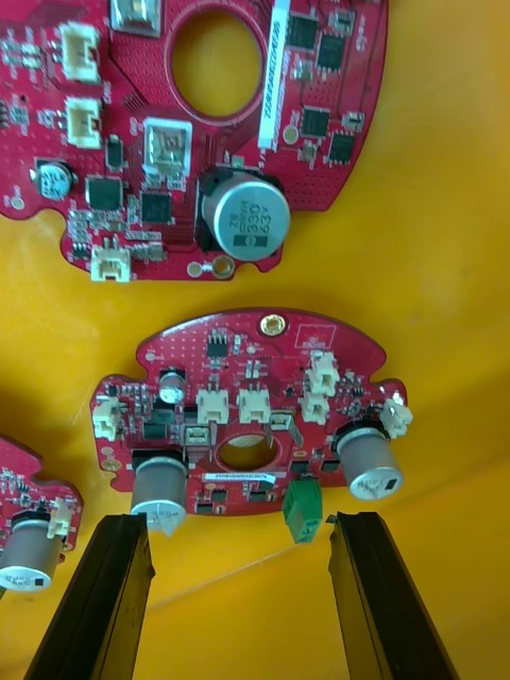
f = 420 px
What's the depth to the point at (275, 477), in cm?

14.1 cm

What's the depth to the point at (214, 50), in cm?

8.4 cm

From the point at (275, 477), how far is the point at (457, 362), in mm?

71 mm

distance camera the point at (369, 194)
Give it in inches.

4.1 in

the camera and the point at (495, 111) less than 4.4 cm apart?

No

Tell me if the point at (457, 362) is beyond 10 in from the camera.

No

